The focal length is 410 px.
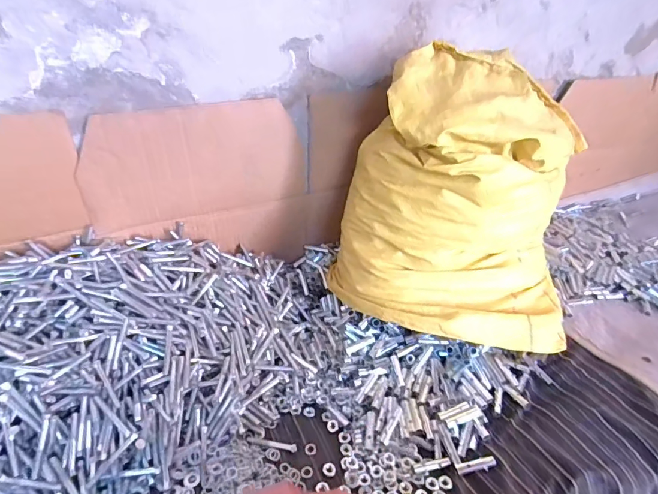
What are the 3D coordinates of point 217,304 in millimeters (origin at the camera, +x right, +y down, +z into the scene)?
(-150, 77, 546)

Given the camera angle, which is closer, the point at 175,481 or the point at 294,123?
the point at 175,481

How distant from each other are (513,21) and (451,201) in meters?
0.375

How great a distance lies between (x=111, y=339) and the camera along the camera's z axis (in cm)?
47.1

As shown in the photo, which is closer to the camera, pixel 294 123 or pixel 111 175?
pixel 111 175

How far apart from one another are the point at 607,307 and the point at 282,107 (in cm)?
61.4

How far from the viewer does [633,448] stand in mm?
465

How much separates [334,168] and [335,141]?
44mm

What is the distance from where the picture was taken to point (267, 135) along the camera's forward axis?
59.5 centimetres

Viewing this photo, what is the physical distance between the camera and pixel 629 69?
819 mm

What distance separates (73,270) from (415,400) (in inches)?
17.68

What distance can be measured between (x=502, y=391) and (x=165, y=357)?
0.420 m

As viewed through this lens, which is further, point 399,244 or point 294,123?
point 294,123

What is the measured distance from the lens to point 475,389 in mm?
514

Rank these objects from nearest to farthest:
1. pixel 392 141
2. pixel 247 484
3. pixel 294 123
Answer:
1. pixel 247 484
2. pixel 392 141
3. pixel 294 123

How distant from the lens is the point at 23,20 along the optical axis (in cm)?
42.6

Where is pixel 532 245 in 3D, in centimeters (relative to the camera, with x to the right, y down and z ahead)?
(29.3, -0.2, 58.7)

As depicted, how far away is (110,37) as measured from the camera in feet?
1.516

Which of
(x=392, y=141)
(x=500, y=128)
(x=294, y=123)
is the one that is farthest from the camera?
(x=294, y=123)

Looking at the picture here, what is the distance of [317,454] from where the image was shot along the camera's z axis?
0.452 metres

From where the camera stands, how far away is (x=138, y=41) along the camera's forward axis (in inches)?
18.65

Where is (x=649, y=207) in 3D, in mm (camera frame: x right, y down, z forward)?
(781, -97, 992)

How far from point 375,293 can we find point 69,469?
1.279 ft
